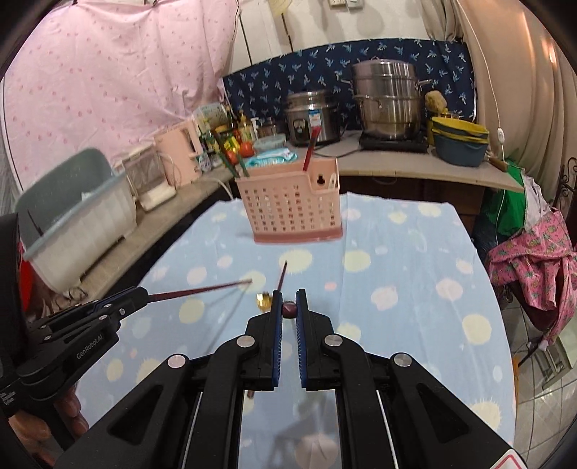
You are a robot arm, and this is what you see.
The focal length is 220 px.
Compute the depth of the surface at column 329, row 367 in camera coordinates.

6.5 cm

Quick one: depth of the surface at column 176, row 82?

85.2 cm

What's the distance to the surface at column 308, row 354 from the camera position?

7.1 cm

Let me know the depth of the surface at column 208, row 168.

96.1 cm

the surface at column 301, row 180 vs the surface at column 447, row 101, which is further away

The surface at column 447, row 101

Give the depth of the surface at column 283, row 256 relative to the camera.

42.2 cm

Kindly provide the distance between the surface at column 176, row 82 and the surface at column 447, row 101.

139.0 cm

